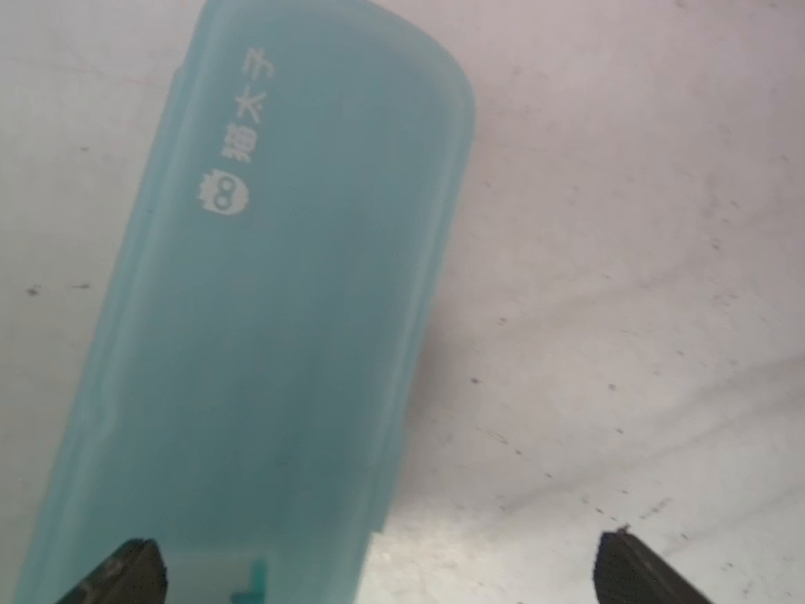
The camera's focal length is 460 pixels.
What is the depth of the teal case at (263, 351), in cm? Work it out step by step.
True size ≈ 8.2 cm
Opposite edges: (104, 303), (408, 395)
Size in the image = sqrt((408 - 104)^2 + (395 - 303)^2) = 318 px
Distance from the camera = focal length * true size / size in the image = 460 * 8.2 / 318 = 11.9 cm
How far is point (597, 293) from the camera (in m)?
0.147
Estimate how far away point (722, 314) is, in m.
0.159
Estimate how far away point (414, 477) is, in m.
0.132
